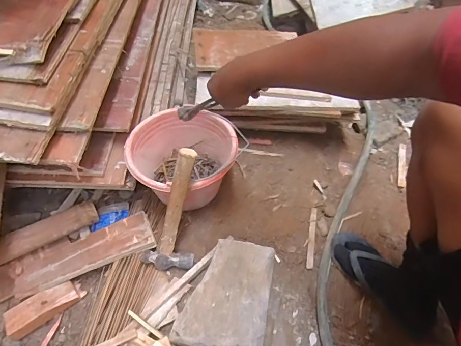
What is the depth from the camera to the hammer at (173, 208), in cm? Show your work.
Edge pixels: (197, 154), (156, 269)
True size parallel to the image plane ~ 25.3 cm
Size in the image = sqrt((197 - 156)**2 + (269 - 154)**2) = 122 px
Focal length ~ 330 px
Depth = focal length * true size / size in the image = 330 * 25.3 / 122 = 68.4 cm
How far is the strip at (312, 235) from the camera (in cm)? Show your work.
Edge pixels: (313, 207), (309, 269)
True size parallel to the image plane ~ 15.4 cm
Size in the image = sqrt((313 - 309)**2 + (269 - 207)**2) = 62 px
Depth = focal length * true size / size in the image = 330 * 15.4 / 62 = 82.0 cm
